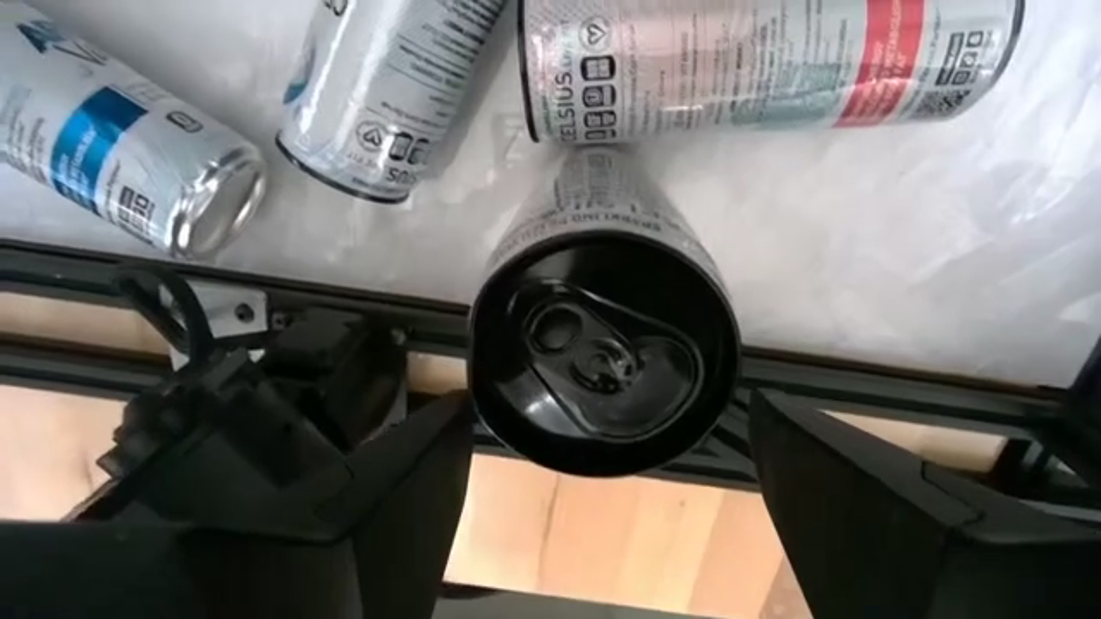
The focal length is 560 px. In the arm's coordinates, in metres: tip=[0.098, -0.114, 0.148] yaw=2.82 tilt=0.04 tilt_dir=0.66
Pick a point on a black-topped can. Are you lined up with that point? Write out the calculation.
Black-topped can: pixel (602, 351)
Spot straight below the gripper: (605, 396)
Offset right in the picture ≈ -0.001 m
Offset up in the picture ≈ 0.010 m
Picture right, in the arm's axes = (cos(yaw), sin(yaw)) = (cos(2.82), sin(2.82)) = (-0.949, 0.316)
Picture up, in the arm's axes = (-sin(yaw), cos(yaw)) = (-0.316, -0.949)
Move = offset right × picture right + offset up × picture up = -0.001 × (-0.949, 0.316) + 0.010 × (-0.316, -0.949) = (-0.002, -0.010) m
Goal = tip + move = (0.098, -0.114) + (-0.002, -0.010) = (0.096, -0.124) m
Length of the move = √((-0.002)² + (-0.010)²) = 0.010 m
Lined up (within 0.02 m)? 0.010 < 0.02, so yes
